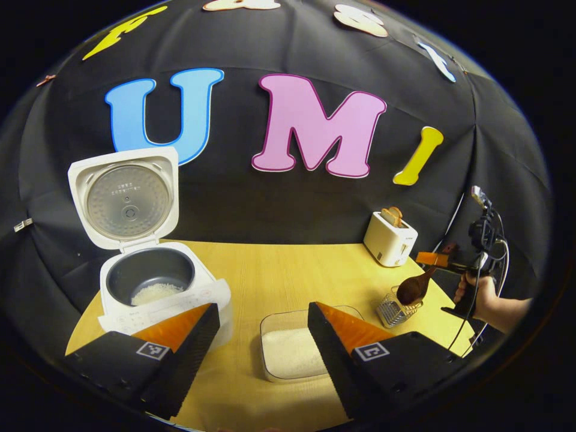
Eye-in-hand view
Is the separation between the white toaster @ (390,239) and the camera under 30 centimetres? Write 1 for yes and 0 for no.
0
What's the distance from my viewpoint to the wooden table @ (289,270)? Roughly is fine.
Approximately 60 centimetres
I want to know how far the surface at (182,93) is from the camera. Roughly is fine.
Approximately 32 centimetres
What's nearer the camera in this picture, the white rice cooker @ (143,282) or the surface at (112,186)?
The surface at (112,186)
